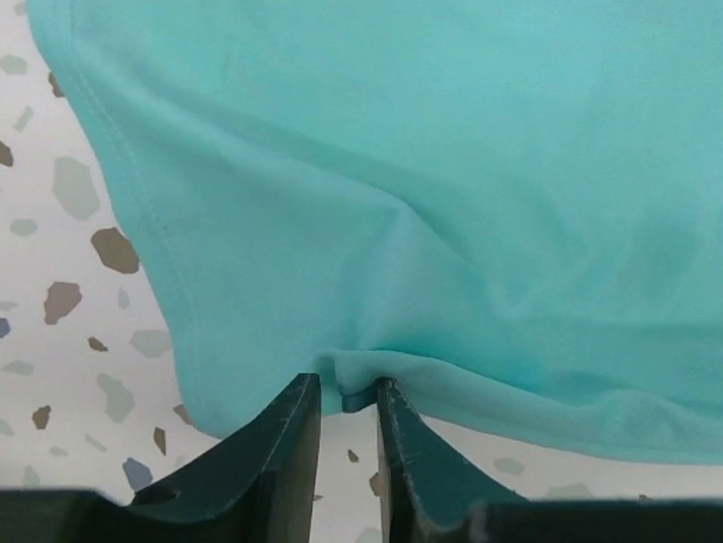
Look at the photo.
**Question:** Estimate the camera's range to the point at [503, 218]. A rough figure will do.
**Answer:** 18 cm

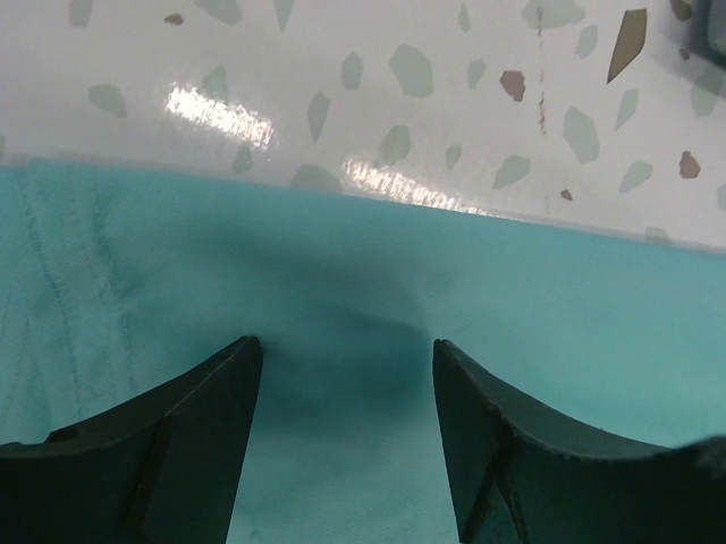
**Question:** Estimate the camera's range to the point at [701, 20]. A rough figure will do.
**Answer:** 16 cm

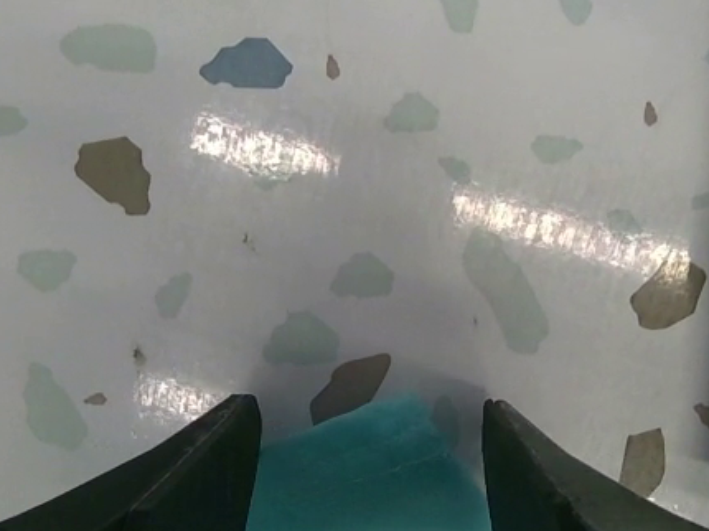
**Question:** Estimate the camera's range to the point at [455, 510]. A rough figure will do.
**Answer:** 15 cm

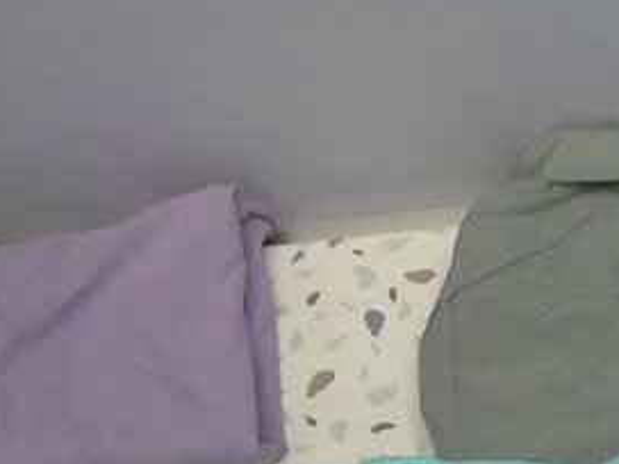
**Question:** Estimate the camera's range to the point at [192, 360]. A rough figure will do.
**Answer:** 54 cm

